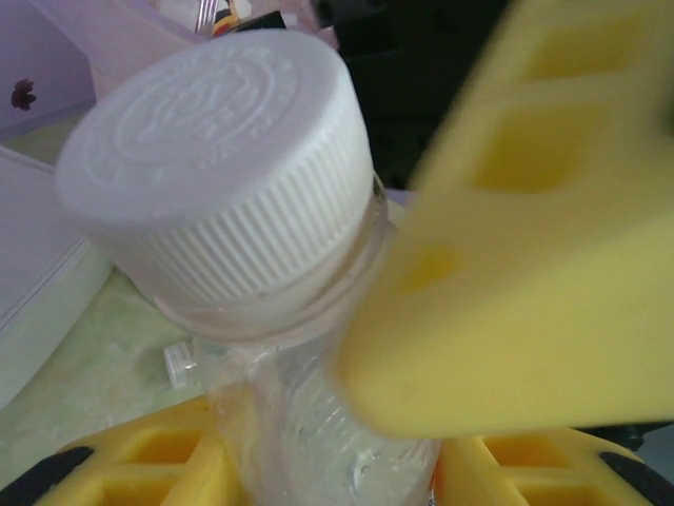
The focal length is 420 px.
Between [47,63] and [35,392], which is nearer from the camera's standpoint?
[35,392]

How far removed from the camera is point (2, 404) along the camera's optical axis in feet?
1.09

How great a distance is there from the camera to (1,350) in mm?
288

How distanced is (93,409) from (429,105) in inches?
14.96

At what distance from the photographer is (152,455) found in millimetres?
67

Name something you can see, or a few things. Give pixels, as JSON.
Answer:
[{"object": "white ribbed cap", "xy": [216, 158]}]

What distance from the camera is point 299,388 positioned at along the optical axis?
6.3 cm

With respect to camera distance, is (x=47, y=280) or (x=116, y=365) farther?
(x=116, y=365)

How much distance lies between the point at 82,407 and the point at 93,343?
0.06m

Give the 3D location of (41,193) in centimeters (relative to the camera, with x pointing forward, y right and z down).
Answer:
(37.1, -26.7, -5.3)

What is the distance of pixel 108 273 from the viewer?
0.43m

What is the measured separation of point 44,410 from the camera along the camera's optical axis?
1.120 ft

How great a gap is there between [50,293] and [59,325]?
6.1cm

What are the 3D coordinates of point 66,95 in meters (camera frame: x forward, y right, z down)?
(0.594, -0.392, -0.228)

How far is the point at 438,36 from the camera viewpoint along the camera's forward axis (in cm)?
9.5

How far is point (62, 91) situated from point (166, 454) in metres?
0.68

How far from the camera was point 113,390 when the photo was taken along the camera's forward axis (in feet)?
1.21

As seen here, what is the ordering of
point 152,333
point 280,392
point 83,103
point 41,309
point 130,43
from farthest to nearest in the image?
point 83,103
point 152,333
point 41,309
point 130,43
point 280,392
